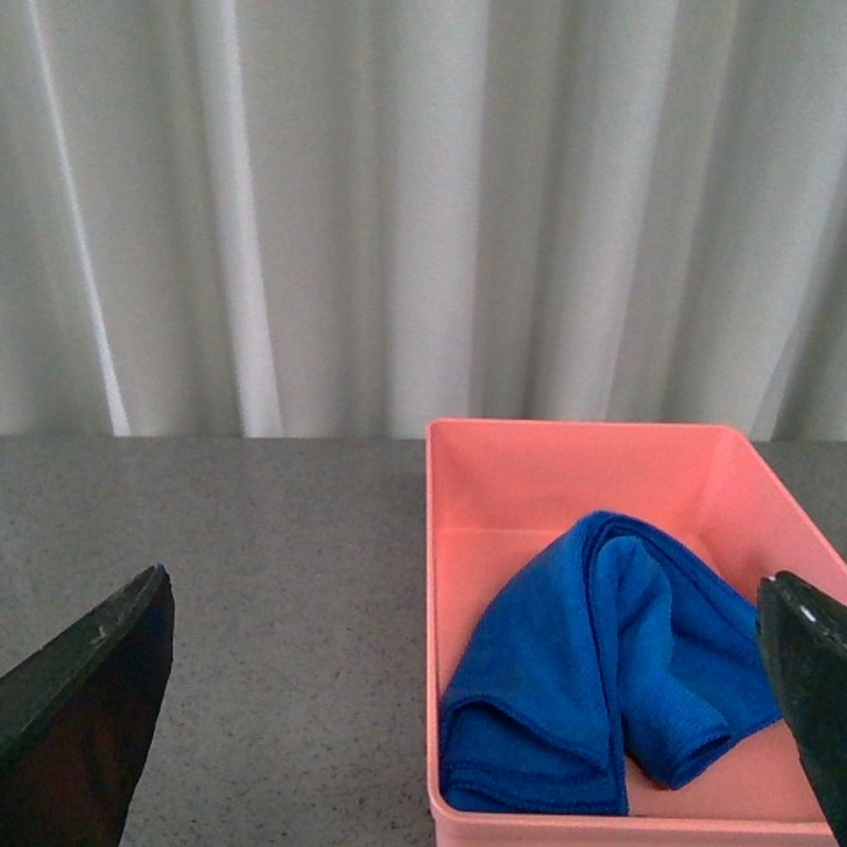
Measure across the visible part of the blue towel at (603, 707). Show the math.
Actual size: about 14.2 cm
Edge pixels: (512, 579), (654, 779)
Size in the image = sqrt((654 - 512)^2 + (779 - 579)^2) = 245 px
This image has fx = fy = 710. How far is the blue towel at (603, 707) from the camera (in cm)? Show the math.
Depth = focal length * actual size / size in the image = 710 * 14.2 / 245 = 41.2 cm
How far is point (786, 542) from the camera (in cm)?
46.5
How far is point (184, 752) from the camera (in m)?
0.415
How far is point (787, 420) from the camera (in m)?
0.753
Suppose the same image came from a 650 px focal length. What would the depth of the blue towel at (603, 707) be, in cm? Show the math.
Depth = focal length * actual size / size in the image = 650 * 14.2 / 245 = 37.7 cm
